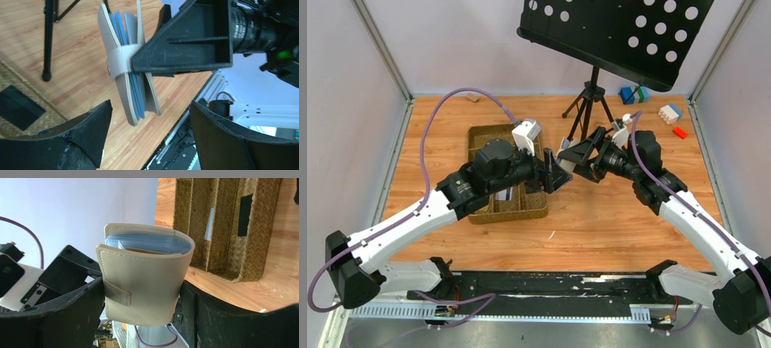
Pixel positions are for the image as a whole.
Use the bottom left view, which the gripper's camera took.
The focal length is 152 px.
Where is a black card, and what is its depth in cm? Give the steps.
Pixel: (245, 215)
Edge pixels: (242, 236), (246, 195)
Apparent size = √((246 - 242)² + (236 - 195)²) = 41 px
Real size ≈ 8.4 cm
Depth = focal length · real size / apparent size = 152 · 8.4 / 41 = 31.1 cm
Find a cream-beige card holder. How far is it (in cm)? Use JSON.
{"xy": [144, 273], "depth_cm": 10.7}
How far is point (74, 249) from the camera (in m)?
0.208
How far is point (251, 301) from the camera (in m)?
0.316
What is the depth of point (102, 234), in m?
0.733
